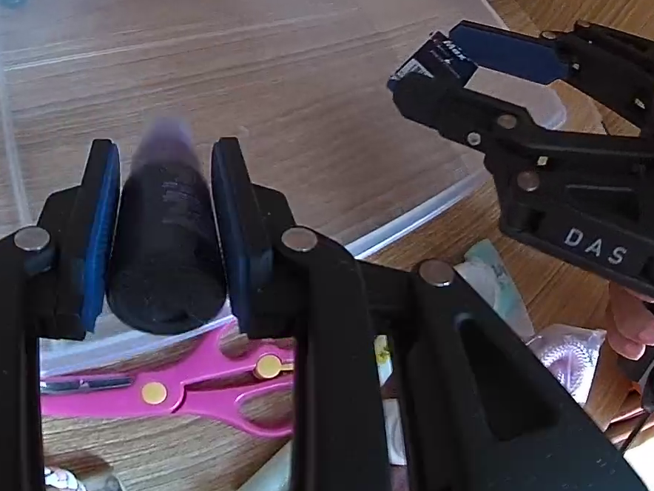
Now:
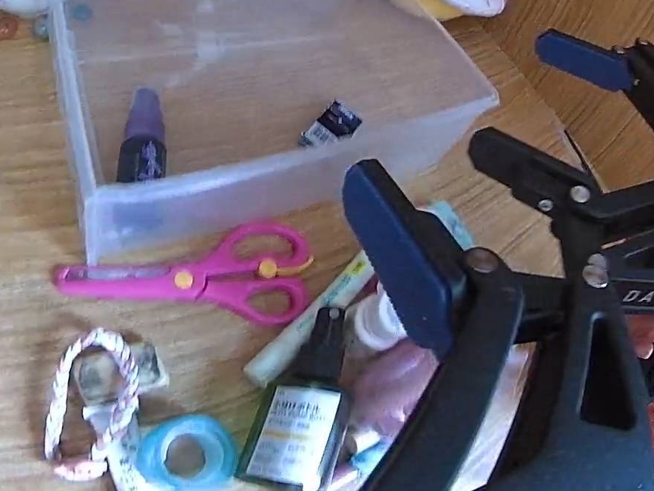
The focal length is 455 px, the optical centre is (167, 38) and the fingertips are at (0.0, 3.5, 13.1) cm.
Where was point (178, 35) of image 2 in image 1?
[142, 22]
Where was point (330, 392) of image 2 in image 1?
out of view
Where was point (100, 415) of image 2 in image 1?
out of view
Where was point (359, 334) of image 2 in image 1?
[386, 456]
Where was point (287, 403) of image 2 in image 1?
out of view
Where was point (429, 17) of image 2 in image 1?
out of view
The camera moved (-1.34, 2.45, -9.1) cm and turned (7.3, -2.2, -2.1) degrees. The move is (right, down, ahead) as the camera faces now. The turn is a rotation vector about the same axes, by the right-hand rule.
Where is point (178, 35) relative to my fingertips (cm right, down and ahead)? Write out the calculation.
In image 1: (142, 22)
Lens distortion: small
Without the rotation = (142, 22) rotated by (-7.3, 2.2, 2.1) degrees = (159, 79)
Disparity in y = 79 − 35 = 44 px
Pixels from centre = 79 − 38 = 41 px
Depth = (focal length × move down − pixels from centre × move ahead) ÷ disparity = (455 × 2.45 − 41 × (-9.1)) ÷ 44 = (1114.75 − (-373.1)) ÷ 44 = 1487.85 ÷ 44 = 33.8 cm
Right of the camera = (x − centre x) × depth ÷ focal length = (178 − 167) × 33.8 ÷ 455 = 0.8 cm
Down from the camera = (y − centre y) × depth ÷ focal length = (35 − 38) × 33.8 ÷ 455 = -0.2 cm
From the fingertips = (right, down, depth) − fingertips = (0.8, -0.2, 33.8) − (0.0, 3.5, 13.1) = (0.8, -3.7, 20.7) cm
Would closing now pinch that exact spot? no
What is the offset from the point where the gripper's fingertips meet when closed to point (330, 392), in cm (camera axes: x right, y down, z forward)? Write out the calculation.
In image 1: out of view, so can't triangulate
Depth ≈ 13.3 cm
Right of the camera ≈ 6.6 cm
Down from the camera ≈ 14.2 cm
From the fingertips = (right, down, depth) − fingertips = (6.6, 14.2, 13.3) − (0.0, 3.5, 13.1) = (6.6, 10.7, 0.2) cm
Would closing now pinch that exact spot? no
